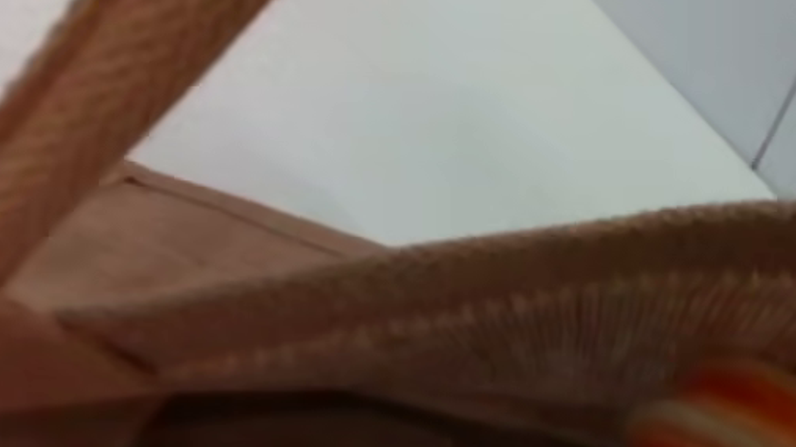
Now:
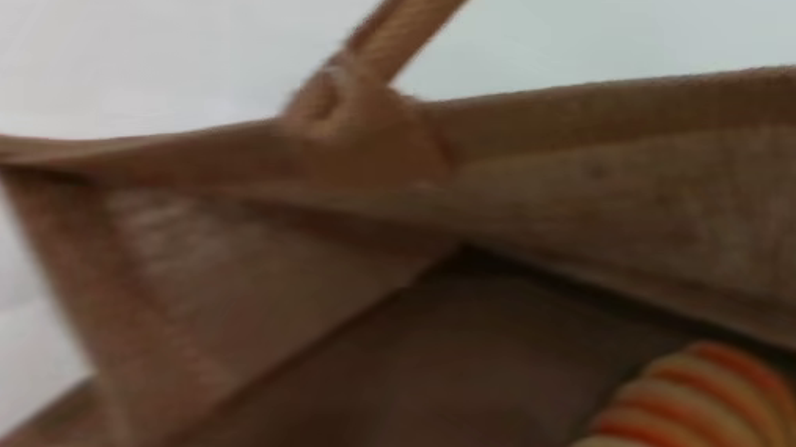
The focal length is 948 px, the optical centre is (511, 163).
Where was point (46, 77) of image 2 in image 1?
out of view
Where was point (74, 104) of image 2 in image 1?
out of view
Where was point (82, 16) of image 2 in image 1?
out of view
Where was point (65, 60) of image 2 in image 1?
out of view
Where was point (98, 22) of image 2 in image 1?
out of view
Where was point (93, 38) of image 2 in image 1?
out of view
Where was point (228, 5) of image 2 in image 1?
out of view
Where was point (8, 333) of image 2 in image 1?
out of view
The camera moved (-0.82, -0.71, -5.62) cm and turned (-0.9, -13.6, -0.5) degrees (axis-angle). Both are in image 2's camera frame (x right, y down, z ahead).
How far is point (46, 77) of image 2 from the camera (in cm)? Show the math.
Match in image 1: out of view, so can't triangulate
Depth: about 49.7 cm
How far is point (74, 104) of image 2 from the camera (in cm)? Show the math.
Match in image 1: out of view, so can't triangulate
Depth: about 48.1 cm
